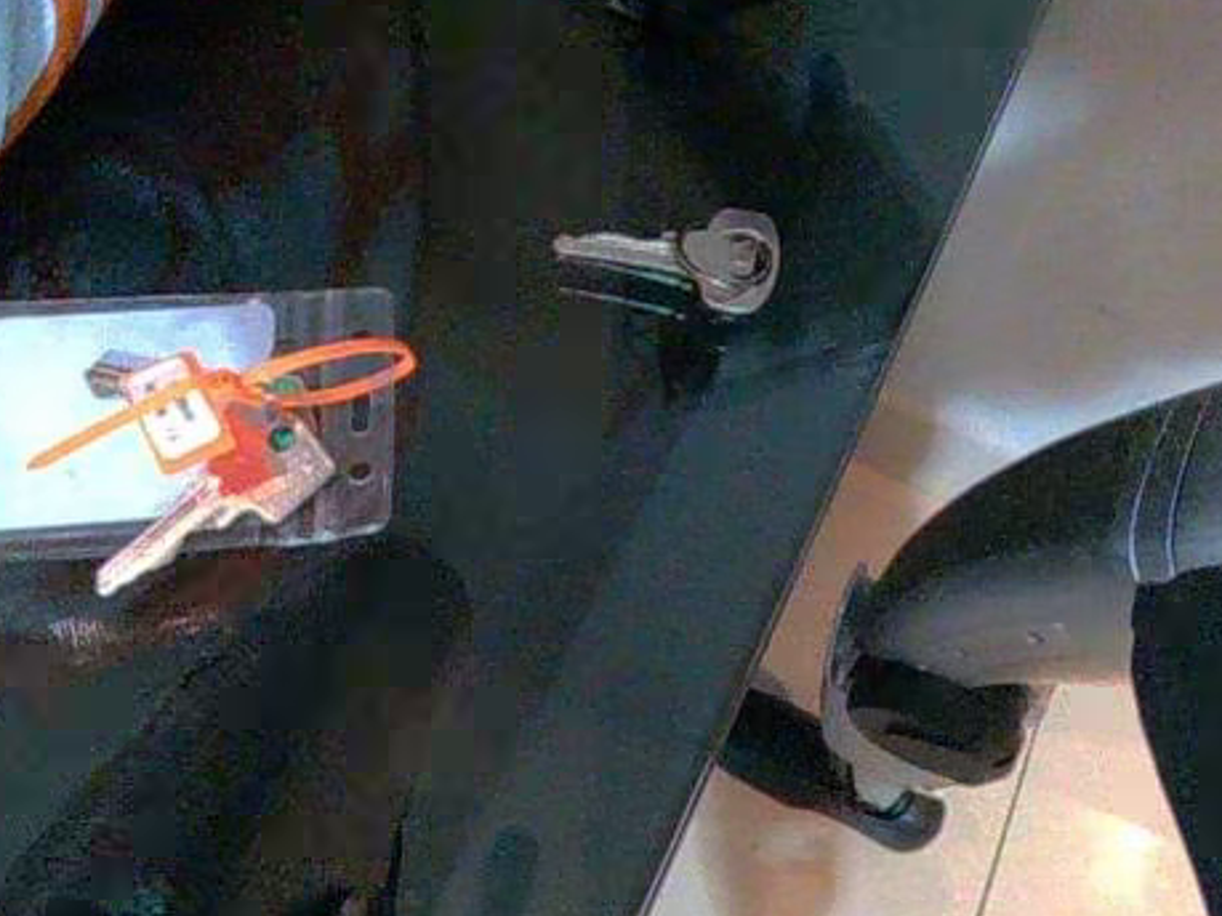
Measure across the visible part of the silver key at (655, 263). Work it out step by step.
True size: about 5.1 cm
Edges: (571, 263), (778, 263)
Apparent size = 778 - 571 = 207 px
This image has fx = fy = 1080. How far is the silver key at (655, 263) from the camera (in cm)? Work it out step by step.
Depth = focal length * true size / apparent size = 1080 * 5.1 / 207 = 26.6 cm
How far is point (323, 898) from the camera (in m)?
0.073
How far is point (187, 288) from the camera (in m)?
0.248
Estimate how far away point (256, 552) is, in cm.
22.5
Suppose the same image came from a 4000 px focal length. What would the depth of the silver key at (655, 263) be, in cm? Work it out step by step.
Depth = focal length * true size / apparent size = 4000 * 5.1 / 207 = 98.6 cm
